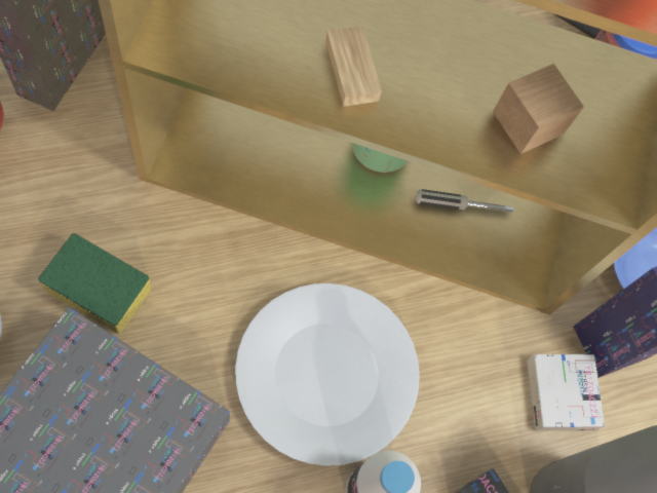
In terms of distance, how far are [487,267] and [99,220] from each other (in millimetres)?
456

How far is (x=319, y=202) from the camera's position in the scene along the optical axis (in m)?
1.001

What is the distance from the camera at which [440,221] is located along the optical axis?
1009 millimetres

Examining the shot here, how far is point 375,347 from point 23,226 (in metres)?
0.424

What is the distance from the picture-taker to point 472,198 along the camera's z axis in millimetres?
1025

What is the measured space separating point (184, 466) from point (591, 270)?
1.487 ft

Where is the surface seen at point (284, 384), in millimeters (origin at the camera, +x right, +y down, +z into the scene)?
(-48, 151, 924)

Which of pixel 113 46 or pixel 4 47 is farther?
pixel 4 47

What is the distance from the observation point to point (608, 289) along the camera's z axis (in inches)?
39.85

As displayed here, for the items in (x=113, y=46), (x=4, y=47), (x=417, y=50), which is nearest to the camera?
(x=113, y=46)

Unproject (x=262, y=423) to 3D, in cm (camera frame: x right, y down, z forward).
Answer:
(-7.0, 18.8, 89.4)

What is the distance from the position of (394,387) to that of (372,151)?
272 mm

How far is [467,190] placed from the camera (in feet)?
3.373

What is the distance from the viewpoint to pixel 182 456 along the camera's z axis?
831mm

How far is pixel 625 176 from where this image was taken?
2.549 feet

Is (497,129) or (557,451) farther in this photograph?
(557,451)

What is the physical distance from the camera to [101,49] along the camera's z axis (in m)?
1.057

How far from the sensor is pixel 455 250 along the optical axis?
997 millimetres

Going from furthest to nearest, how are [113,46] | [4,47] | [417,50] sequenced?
[4,47] > [417,50] > [113,46]

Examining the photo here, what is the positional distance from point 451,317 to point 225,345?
26.2cm

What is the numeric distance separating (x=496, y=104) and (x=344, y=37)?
15.5 cm

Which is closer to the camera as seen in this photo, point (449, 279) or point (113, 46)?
point (113, 46)

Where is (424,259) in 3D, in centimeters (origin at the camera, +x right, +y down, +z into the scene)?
(11.3, 1.5, 98.8)
